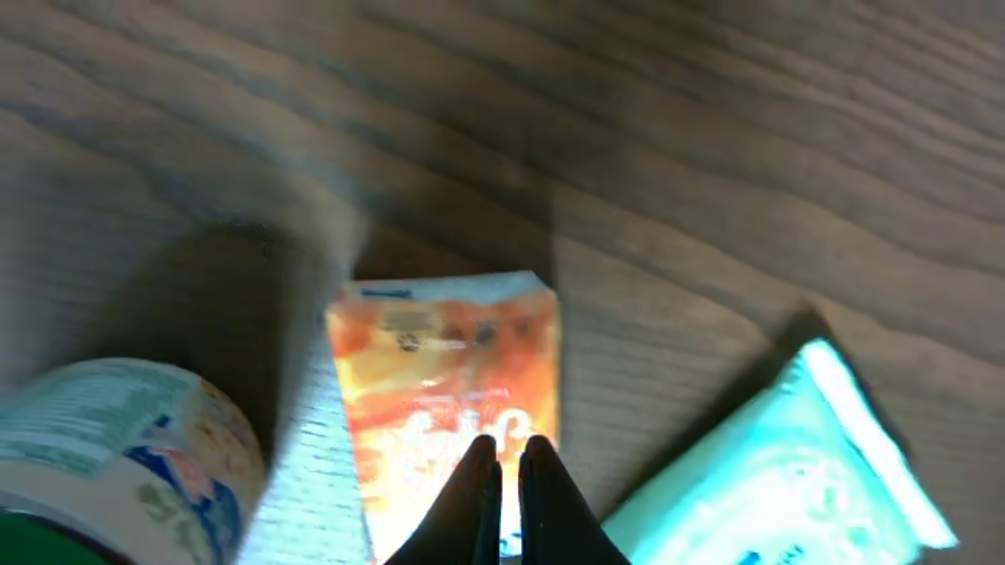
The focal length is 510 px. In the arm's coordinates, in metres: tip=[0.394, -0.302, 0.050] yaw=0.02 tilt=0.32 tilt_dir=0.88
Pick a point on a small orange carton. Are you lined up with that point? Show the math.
Small orange carton: pixel (448, 369)
Where the gripper would land: (482, 412)
Offset right in the image ≈ -0.007 m
Offset up in the image ≈ 0.010 m
Image right, in the arm's axes = (cos(yaw), sin(yaw)) = (cos(0.02), sin(0.02)) = (1.000, 0.020)
Image up, in the arm's axes = (-sin(yaw), cos(yaw)) = (-0.020, 1.000)
Move = offset right × image right + offset up × image up = -0.007 × (1.000, 0.020) + 0.010 × (-0.020, 1.000) = (-0.007, 0.010) m
Target = tip + move = (0.394, -0.302) + (-0.007, 0.010) = (0.387, -0.292) m
Length of the move = √((-0.007)² + 0.010²) = 0.012 m
Lined up (within 0.02 m)? 0.012 < 0.02, so yes
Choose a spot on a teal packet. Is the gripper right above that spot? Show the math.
Teal packet: pixel (785, 470)
Where the gripper would land: (482, 412)
Offset right in the image ≈ 0.093 m
Offset up in the image ≈ -0.032 m
Image right, in the arm's axes = (cos(yaw), sin(yaw)) = (cos(0.02), sin(0.02)) = (1.000, 0.020)
Image up, in the arm's axes = (-sin(yaw), cos(yaw)) = (-0.020, 1.000)
Move = offset right × image right + offset up × image up = 0.093 × (1.000, 0.020) + (-0.032) × (-0.020, 1.000) = (0.094, -0.030) m
Target = tip + move = (0.394, -0.302) + (0.094, -0.030) = (0.488, -0.332) m
Length of the move = √(0.094² + (-0.030)²) = 0.099 m
Lined up (within 0.02 m)? 0.099 ≥ 0.02, so no
